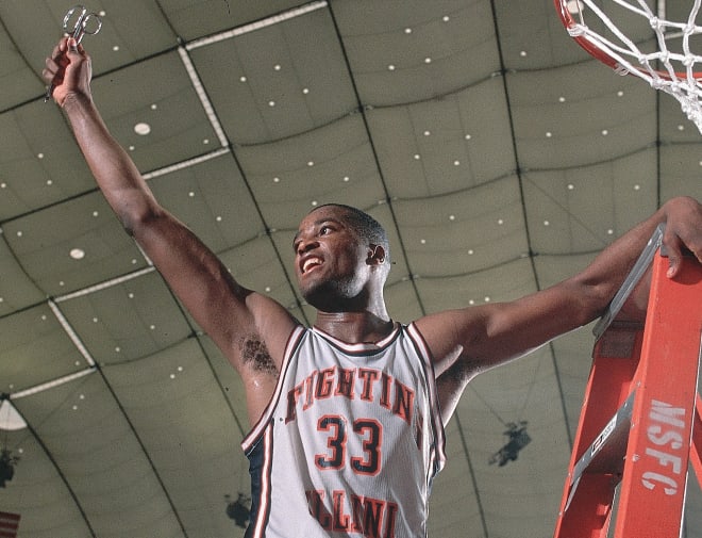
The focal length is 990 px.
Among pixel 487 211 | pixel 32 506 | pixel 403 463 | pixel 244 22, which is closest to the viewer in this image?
pixel 403 463

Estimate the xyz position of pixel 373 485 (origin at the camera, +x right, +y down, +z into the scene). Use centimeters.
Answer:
(7, 70, 321)

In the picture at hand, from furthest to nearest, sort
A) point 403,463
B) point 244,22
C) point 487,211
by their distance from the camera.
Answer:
point 487,211 > point 244,22 > point 403,463

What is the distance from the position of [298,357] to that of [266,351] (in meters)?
0.16

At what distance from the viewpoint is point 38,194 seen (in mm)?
15477

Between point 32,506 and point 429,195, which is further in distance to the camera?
point 32,506

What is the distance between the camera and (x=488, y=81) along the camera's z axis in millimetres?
15047

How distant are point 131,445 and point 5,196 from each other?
619cm

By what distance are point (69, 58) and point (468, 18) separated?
10806 millimetres

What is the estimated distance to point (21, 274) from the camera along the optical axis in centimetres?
1639

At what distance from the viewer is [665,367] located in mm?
3287

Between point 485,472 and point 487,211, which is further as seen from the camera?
point 485,472

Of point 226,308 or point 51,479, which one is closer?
point 226,308

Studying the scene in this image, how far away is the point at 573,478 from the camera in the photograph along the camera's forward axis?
154 inches

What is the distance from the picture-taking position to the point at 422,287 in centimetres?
1791

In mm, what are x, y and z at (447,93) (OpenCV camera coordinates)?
(1463, -2667, 15078)

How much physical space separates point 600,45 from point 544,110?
813 cm

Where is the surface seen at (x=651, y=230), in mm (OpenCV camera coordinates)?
(1135, -145, 3750)

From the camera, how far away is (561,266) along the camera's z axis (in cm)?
1742

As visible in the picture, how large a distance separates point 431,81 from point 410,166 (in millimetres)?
1618

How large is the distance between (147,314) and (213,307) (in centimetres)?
1412

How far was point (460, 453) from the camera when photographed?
1992 cm

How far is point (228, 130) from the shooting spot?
50.0ft
